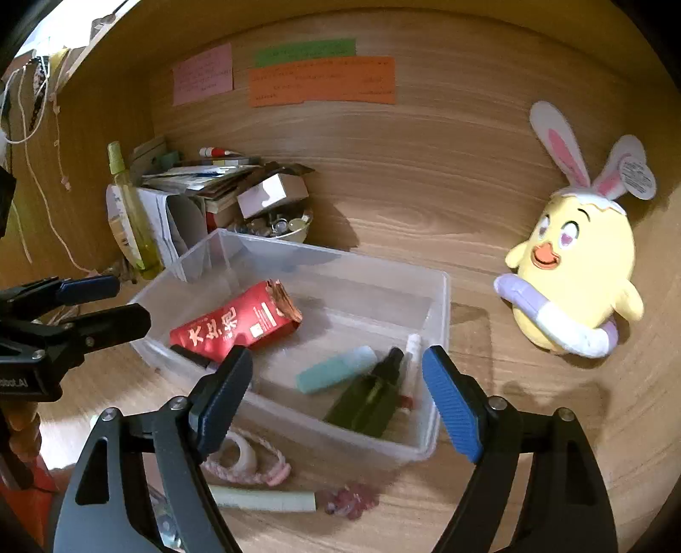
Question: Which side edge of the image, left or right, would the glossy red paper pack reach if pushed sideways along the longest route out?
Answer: right

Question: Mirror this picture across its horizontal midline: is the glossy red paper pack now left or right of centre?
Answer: left

